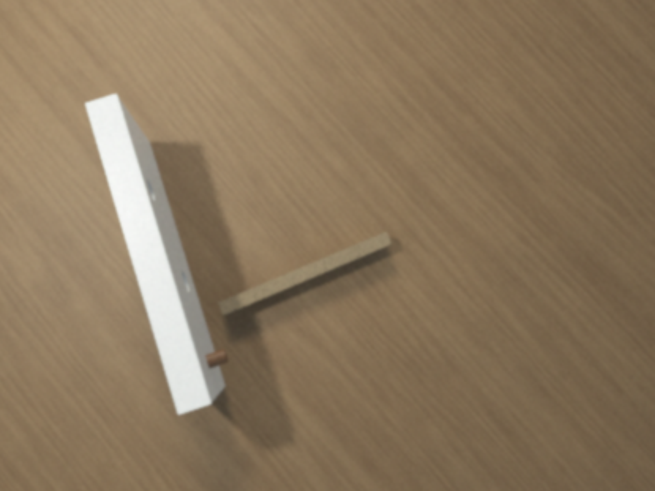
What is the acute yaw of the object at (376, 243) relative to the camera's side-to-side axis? Roughly 24 deg.
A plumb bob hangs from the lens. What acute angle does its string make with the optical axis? Roughly 9 deg.
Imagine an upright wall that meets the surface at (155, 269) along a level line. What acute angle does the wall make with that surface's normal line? Roughly 0 deg.
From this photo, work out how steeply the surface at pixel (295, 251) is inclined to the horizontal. Roughly 0 deg.
